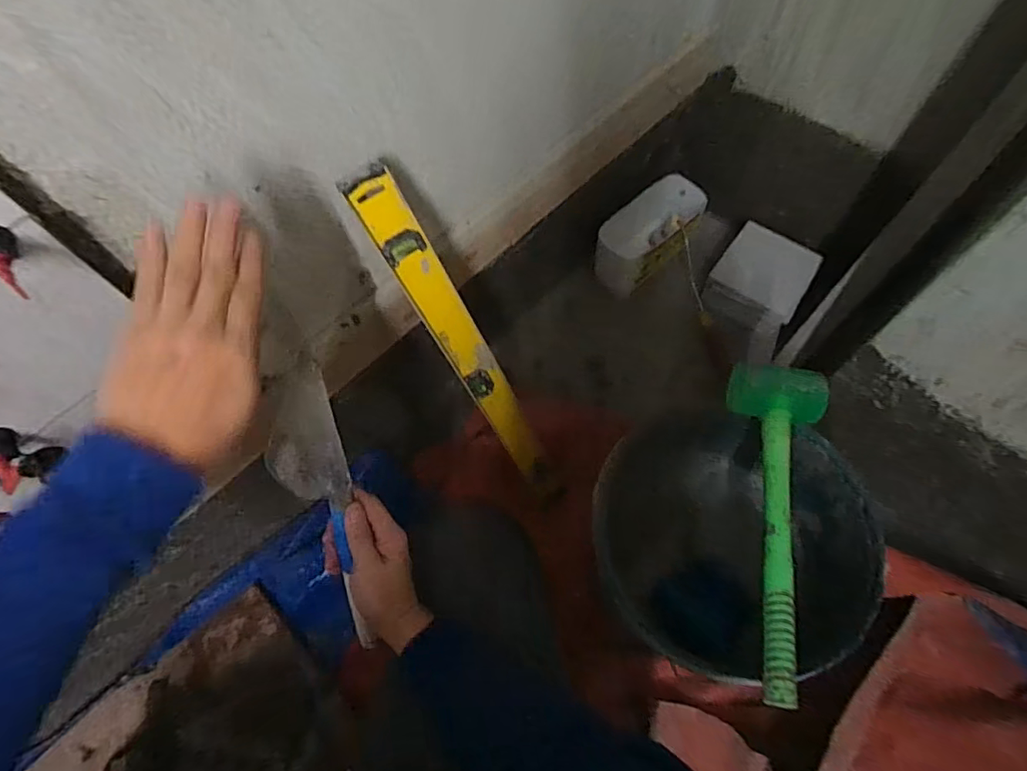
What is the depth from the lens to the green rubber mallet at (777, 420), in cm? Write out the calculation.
Edges: (801, 370), (766, 705)
Real size across the line of sight: about 34.9 cm
Size in the image = sqrt((801 - 766)^2 + (705 - 370)^2) = 337 px
Focal length: about 550 px
Depth = focal length * real size / size in the image = 550 * 34.9 / 337 = 57.0 cm
